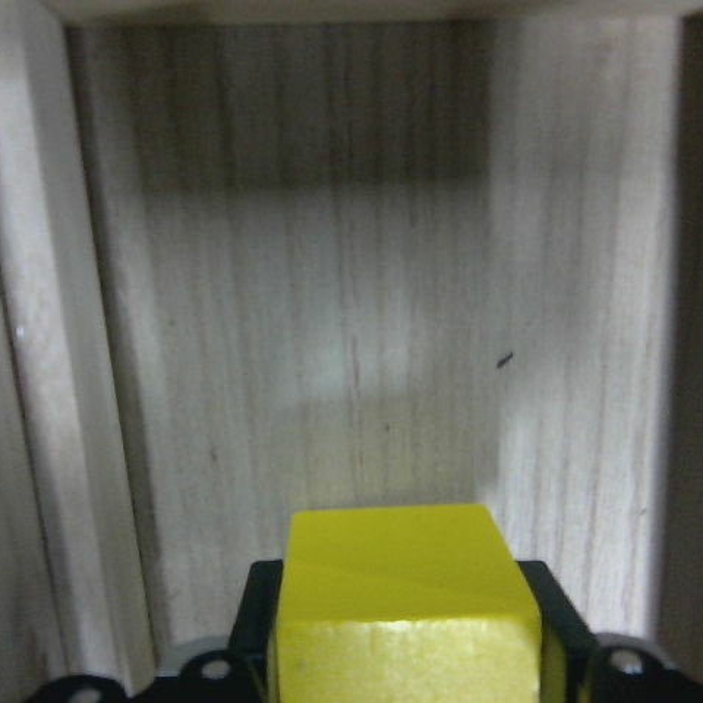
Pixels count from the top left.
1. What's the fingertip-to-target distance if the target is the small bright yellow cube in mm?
35 mm.
